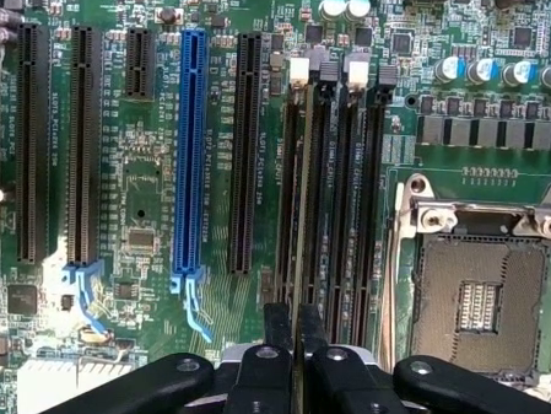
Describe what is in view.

A green computer circuit board fills the view, with long expansion slots on the left, memory slots in the middle and a processor socket on the right. A black gripper reaches in from the bottom, with its fingers closed around a thin upright piece by the memory slots.

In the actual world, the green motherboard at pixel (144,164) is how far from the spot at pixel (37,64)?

Around 2.1 inches.

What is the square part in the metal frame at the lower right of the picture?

It is a CPU socket with no processor in it.

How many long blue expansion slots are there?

There is one long blue expansion slot.

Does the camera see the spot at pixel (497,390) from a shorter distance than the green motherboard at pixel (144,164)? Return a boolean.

true

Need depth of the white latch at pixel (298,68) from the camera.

Close to 6.5 inches.

